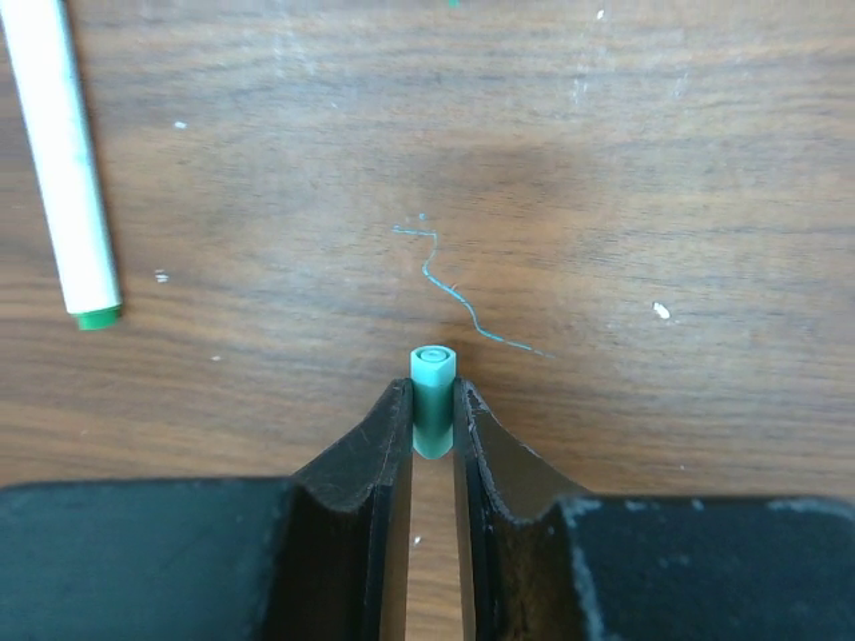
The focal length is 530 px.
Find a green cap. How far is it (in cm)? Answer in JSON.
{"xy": [96, 319], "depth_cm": 16.4}
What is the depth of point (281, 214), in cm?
15.3
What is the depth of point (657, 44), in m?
0.127
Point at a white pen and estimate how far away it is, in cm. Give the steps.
Position in the image: (40, 43)
Opposite edges: (34, 167), (92, 155)
Apparent span = √((92 - 34)² + (167 - 155)²) = 59 px
Actual span ≈ 1.6 cm
Distance = focal length · actual span / apparent span = 530 · 1.6 / 59 = 14.4 cm
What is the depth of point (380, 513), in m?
0.066
